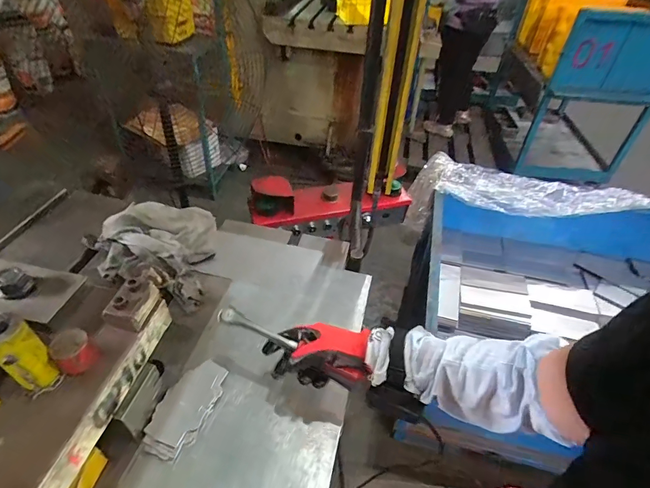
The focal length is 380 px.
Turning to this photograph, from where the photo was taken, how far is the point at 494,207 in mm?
1652

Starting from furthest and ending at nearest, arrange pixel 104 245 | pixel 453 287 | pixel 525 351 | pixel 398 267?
pixel 398 267
pixel 453 287
pixel 104 245
pixel 525 351

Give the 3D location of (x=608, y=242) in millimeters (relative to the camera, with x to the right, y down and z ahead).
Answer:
(1259, -6, 1699)

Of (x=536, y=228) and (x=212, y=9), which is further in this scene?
(x=212, y=9)

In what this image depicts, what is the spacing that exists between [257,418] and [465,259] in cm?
138.0

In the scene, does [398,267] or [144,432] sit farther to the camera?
[398,267]

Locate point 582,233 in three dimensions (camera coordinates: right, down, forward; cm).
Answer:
(114.0, -4.5, 169.0)

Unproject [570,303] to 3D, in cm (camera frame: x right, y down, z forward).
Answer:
(99.6, 24.2, 154.7)

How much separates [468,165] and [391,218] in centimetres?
52.1

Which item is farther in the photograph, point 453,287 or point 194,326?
point 453,287

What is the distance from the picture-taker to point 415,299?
2078 millimetres

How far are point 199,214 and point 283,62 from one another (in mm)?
2086

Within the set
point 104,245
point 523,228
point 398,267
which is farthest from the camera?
point 398,267

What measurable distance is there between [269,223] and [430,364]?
3.081ft

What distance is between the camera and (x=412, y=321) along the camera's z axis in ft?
6.988

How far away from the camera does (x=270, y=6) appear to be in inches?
94.39

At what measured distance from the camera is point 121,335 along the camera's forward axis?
497mm

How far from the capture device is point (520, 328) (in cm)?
147.6

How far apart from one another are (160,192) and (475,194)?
6.651ft

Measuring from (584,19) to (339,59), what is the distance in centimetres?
136.5

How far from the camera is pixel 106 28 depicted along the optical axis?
2.124m

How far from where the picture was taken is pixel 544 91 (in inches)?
96.70

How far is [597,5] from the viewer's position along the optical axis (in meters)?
2.081
